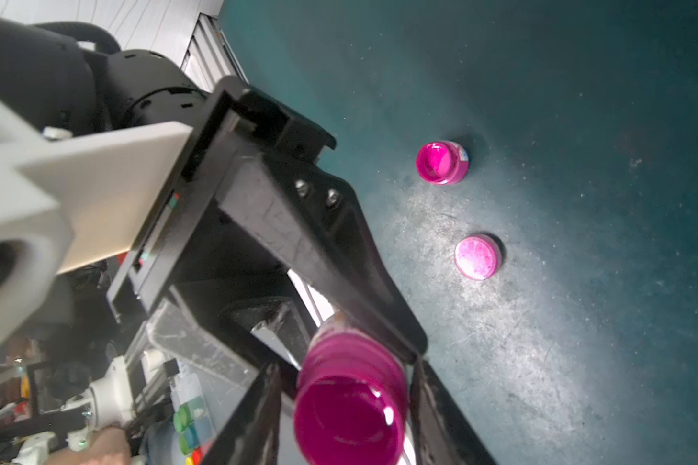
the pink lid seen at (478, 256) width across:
1.4 inches
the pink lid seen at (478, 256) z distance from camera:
10.1 inches
